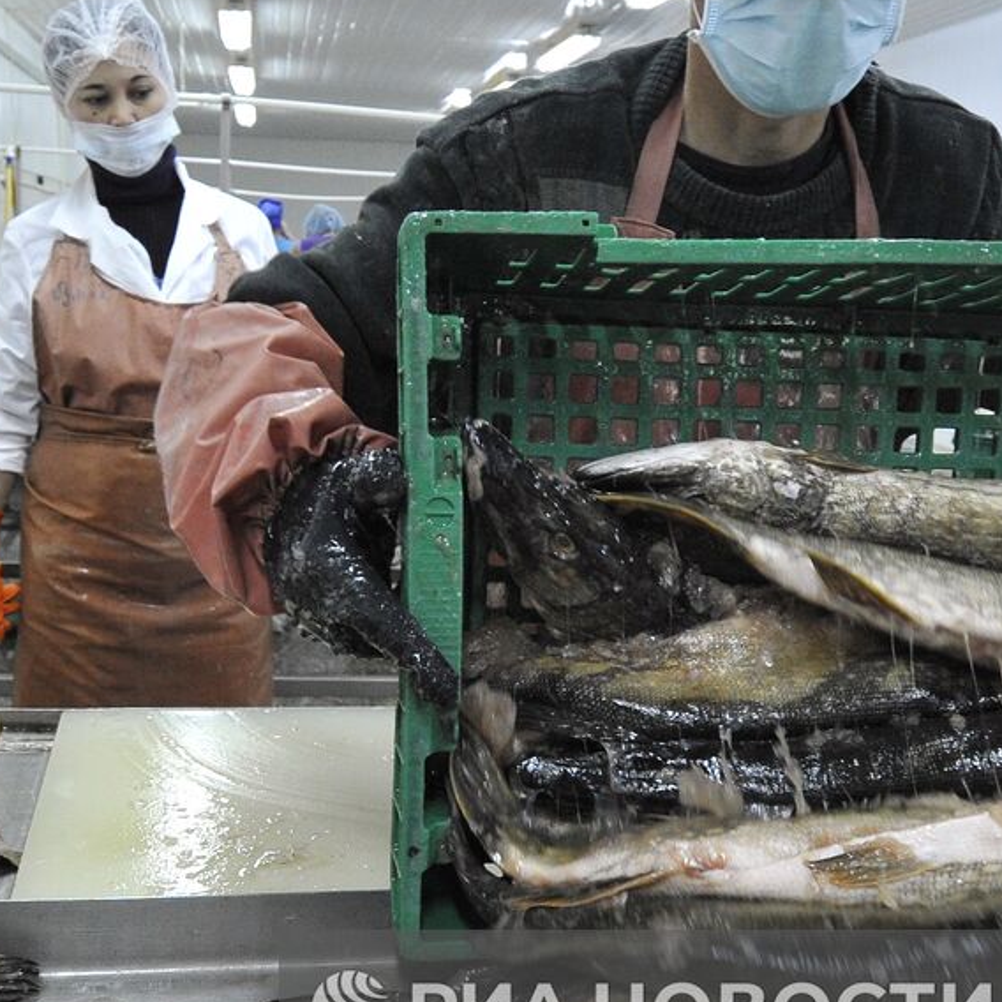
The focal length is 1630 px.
Q: The surface at (964, 877) closer than 300 millimetres to the lens? (Y/N)
A: N
Q: The blue surgical face mask near (792, 30) closer than 480 millimetres to the lens? (Y/N)
A: N
Q: The black wet glove near (351, 563) closer than 600 millimetres to the lens? (Y/N)
A: N
Q: The surface at (900, 955) closer than 320 millimetres to the lens? (Y/N)
A: N
Q: The surface at (867, 808) closer than 1000 millimetres to the lens? (Y/N)
A: Y
Q: The surface at (553, 990) closer than 1200 millimetres to the lens? (Y/N)
A: Y
Q: Could you tell me how far apart the black wet glove near (351, 563) and the blue surgical face mask near (792, 30) really are?
A: Best guess: 517 millimetres.
